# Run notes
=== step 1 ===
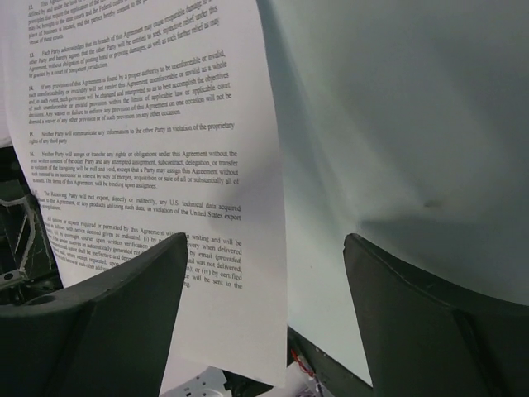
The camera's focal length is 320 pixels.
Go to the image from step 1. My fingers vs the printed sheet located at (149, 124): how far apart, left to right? Measured sideways from the fingers, the position of the printed sheet located at (149, 124) is 61 mm to the left.
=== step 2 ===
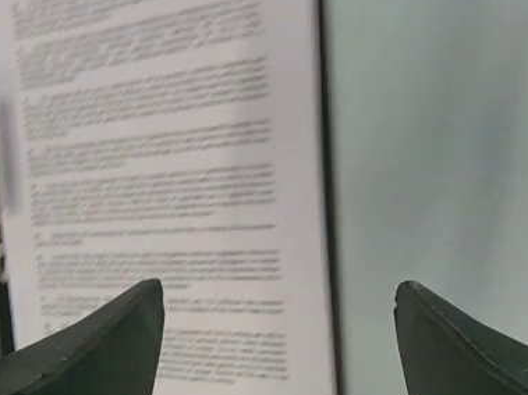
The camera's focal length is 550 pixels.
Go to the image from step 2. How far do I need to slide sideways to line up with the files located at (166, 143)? To be in line with the files located at (166, 143), the fingertips should slide 62 mm to the left.
